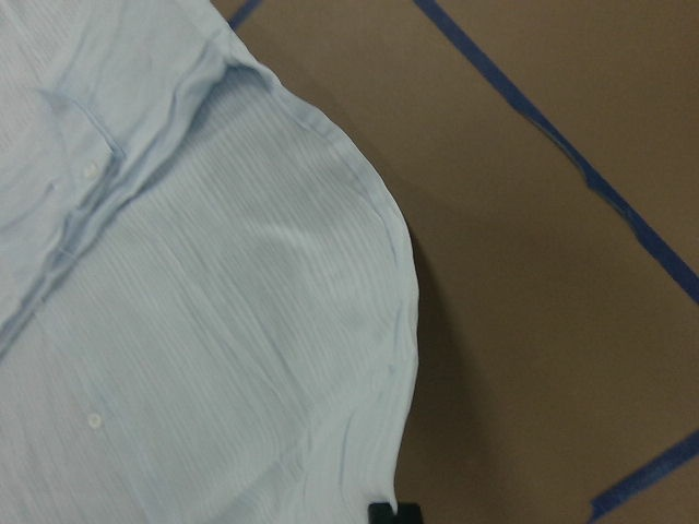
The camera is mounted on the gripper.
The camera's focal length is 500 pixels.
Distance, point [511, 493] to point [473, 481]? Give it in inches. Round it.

approximately 1 in

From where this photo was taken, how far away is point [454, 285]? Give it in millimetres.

approximately 309 mm

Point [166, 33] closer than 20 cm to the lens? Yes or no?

no

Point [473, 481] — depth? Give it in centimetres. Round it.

approximately 30 cm

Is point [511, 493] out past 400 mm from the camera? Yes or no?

no

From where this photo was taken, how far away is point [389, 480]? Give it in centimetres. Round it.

approximately 17 cm

